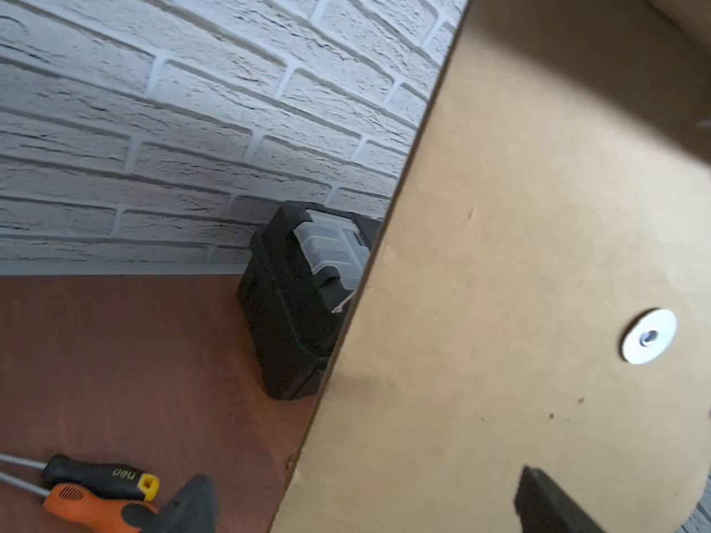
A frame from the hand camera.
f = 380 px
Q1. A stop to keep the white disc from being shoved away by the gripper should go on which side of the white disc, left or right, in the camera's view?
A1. right

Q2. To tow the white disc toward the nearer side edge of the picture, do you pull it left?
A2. no

